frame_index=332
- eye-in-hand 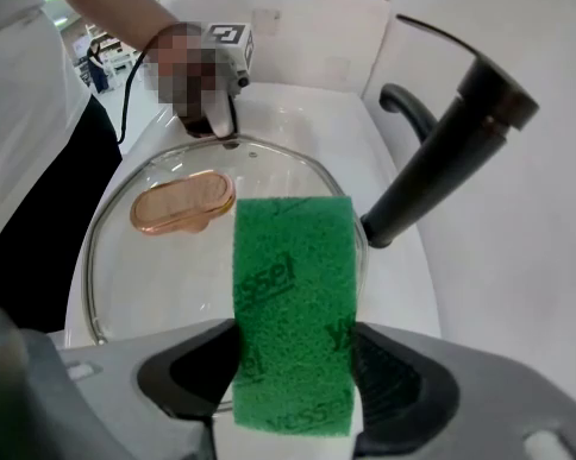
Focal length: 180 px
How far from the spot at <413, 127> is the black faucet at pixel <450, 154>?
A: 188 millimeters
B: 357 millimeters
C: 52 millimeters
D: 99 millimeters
C
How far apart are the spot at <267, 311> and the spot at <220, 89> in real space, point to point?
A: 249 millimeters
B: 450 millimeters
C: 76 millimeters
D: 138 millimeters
A
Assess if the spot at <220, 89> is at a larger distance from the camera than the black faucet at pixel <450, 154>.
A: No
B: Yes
B
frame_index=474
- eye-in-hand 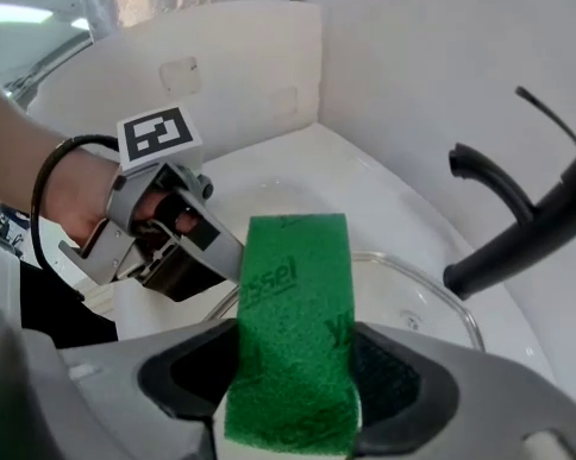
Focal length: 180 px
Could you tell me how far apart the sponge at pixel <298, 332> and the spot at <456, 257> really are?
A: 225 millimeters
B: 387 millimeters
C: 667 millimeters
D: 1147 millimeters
A
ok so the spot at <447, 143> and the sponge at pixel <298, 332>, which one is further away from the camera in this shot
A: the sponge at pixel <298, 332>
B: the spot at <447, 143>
B
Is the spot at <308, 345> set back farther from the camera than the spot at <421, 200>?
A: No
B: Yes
A
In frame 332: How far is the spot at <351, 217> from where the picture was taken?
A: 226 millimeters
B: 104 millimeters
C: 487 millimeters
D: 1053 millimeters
B
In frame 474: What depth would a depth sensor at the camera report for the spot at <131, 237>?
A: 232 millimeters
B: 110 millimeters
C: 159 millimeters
B
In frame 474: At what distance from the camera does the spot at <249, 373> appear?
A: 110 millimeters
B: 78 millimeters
B
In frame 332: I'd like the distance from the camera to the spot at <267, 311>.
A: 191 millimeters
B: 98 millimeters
B
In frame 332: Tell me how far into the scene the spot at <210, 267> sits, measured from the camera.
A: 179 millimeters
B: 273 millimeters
A
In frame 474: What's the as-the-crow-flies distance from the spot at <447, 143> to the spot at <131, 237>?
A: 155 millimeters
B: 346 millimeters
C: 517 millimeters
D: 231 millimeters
B
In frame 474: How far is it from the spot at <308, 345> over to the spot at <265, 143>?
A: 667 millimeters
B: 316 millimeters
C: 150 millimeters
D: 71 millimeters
B
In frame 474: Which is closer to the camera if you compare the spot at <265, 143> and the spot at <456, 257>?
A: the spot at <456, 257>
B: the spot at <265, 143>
A
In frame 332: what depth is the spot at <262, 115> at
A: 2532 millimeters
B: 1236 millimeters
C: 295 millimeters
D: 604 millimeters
C
